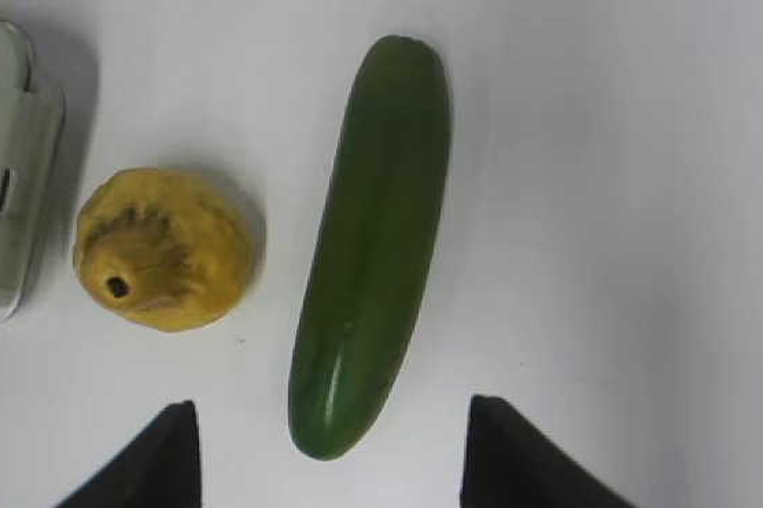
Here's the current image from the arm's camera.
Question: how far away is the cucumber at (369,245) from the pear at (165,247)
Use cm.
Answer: About 7.8 cm apart.

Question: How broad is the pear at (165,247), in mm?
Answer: My estimate is 72 mm.

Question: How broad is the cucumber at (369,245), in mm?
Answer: I'd say 47 mm.

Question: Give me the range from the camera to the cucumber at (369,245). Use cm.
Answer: It's 26.3 cm away.

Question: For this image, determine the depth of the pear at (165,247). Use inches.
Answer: 9.9 in.

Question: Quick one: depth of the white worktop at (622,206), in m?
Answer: About 0.282 m from the camera.

